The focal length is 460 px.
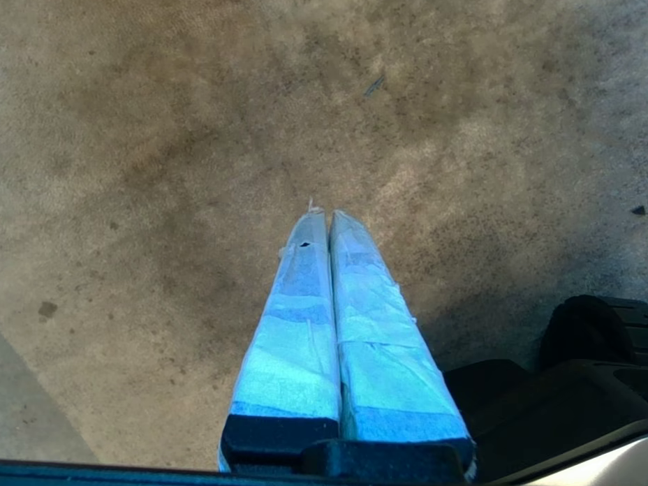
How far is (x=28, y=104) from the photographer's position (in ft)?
1.41

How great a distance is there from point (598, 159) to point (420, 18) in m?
0.24

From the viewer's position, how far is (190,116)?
0.45 meters

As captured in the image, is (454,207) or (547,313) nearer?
(454,207)

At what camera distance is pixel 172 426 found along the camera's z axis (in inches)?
21.63

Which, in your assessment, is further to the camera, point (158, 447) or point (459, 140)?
point (158, 447)

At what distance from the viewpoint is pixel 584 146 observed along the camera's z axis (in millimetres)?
486

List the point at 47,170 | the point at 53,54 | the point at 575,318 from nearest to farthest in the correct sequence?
the point at 53,54 < the point at 47,170 < the point at 575,318

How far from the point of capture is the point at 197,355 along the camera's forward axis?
0.52m

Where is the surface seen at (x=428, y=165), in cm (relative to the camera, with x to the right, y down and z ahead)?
(10.6, -8.0, 47.9)

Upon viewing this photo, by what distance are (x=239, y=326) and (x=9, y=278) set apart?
0.27m

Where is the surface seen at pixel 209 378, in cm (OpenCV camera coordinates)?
(-14.0, 16.3, 53.3)

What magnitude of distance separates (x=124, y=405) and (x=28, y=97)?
36.8cm

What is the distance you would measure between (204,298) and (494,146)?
0.35m

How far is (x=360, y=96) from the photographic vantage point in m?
0.45

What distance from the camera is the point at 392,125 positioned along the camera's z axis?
464 millimetres

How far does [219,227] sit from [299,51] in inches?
7.70

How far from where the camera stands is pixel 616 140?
0.49 meters

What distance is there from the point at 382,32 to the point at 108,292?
399 mm

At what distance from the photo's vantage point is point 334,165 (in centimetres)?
47.1

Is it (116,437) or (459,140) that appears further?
(116,437)

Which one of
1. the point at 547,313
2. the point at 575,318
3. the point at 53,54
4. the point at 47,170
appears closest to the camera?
the point at 53,54

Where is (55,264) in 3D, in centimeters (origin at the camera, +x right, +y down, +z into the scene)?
(-30.2, 2.4, 48.0)
